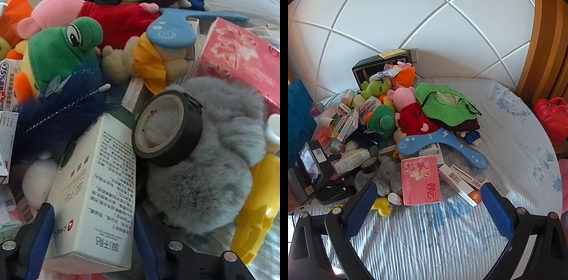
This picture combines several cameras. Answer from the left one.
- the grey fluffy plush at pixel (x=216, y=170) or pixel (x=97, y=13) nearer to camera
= grey fluffy plush at pixel (x=216, y=170)
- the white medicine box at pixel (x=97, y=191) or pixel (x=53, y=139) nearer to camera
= white medicine box at pixel (x=97, y=191)
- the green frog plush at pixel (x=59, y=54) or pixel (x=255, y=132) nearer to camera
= pixel (x=255, y=132)
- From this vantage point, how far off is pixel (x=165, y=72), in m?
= 0.195
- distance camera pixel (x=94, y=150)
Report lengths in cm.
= 12.0
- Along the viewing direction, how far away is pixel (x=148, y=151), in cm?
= 12.9
